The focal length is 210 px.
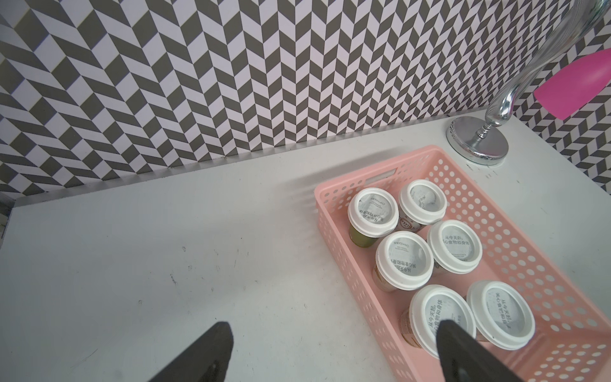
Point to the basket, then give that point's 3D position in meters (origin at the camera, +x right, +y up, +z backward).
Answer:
(515, 244), at (0.288, -0.057, -0.319)

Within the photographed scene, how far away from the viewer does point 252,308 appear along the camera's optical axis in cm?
29.2

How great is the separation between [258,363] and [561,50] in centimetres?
70.5

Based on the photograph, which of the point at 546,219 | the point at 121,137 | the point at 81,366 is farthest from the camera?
the point at 546,219

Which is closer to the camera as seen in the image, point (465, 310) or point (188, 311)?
point (465, 310)

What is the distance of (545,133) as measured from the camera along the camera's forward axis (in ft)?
2.221

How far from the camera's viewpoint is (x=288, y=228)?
1.190 feet

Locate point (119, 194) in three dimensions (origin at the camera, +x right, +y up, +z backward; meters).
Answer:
(-0.343, 0.013, -0.361)

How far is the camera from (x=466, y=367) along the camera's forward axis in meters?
0.068

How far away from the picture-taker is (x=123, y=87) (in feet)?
0.964

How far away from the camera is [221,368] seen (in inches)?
3.37

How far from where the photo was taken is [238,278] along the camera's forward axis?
310 millimetres

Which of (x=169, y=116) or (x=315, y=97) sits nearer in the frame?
(x=169, y=116)

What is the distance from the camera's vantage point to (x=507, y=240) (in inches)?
12.90

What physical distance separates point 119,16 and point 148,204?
0.785ft

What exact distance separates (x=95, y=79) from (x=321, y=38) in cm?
31.6

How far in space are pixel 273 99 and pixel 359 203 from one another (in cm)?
24.2

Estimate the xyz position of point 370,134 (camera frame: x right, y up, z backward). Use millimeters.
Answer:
(121, 156, -525)
